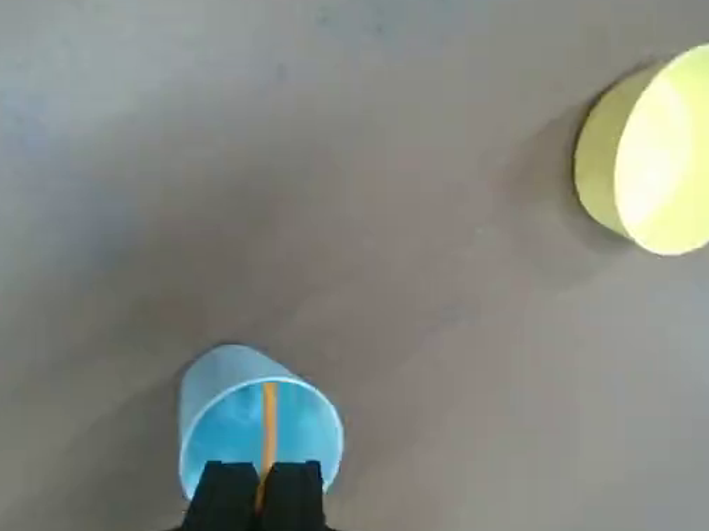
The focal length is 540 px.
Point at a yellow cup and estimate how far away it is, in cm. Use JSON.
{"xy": [667, 154], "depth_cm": 36.2}
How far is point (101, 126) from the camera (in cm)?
25.8
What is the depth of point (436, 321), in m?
0.351
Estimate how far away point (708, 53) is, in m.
0.305
